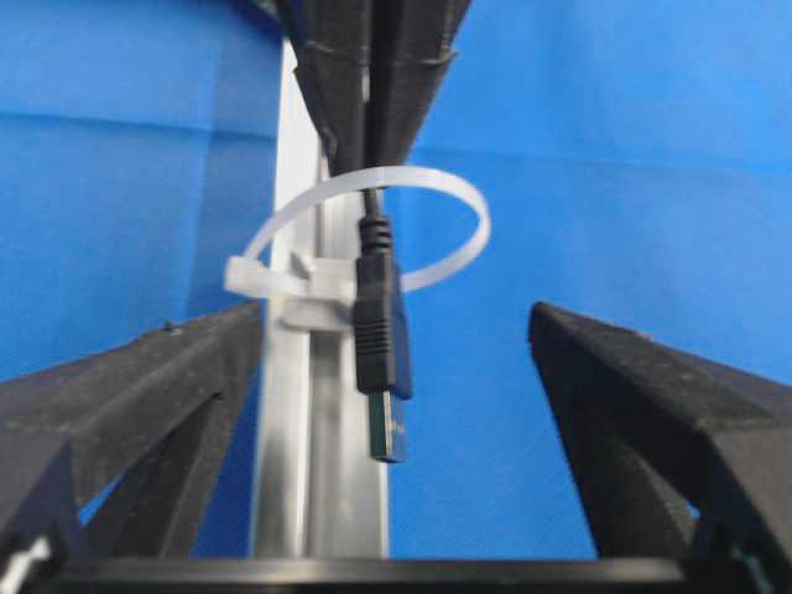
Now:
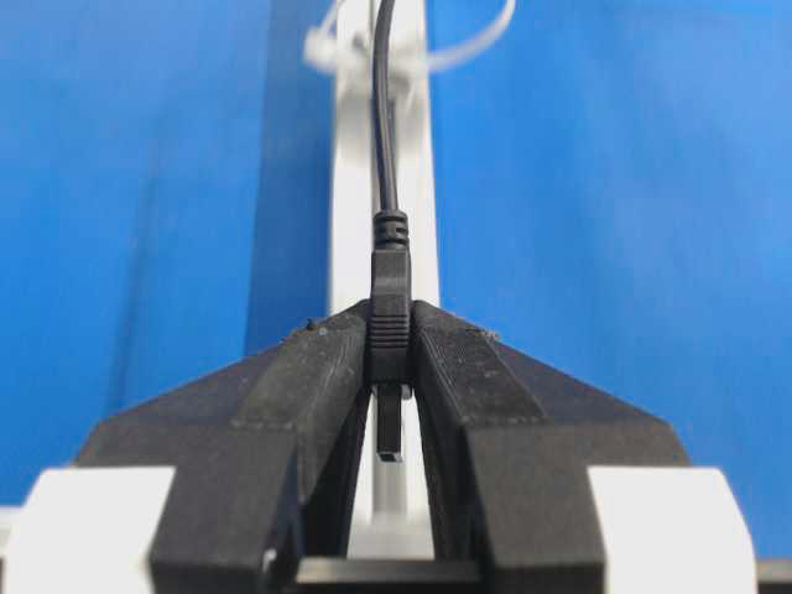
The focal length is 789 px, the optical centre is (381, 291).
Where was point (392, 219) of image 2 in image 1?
moved
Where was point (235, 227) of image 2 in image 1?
hidden
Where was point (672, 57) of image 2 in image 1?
[686, 236]
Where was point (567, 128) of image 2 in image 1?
hidden
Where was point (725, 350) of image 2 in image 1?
out of view
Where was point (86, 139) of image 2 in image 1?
out of view
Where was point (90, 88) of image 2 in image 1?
out of view
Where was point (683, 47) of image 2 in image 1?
[698, 222]
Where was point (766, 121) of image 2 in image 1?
out of view
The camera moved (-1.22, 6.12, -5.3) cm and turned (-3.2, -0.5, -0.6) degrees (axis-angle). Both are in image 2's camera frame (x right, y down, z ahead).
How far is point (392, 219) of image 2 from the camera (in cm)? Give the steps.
Same point in image 1: it moved, so can't triangulate
Depth: about 15.4 cm
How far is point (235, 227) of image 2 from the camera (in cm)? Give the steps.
Same point in image 1: hidden, so can't triangulate
Depth: about 24.4 cm
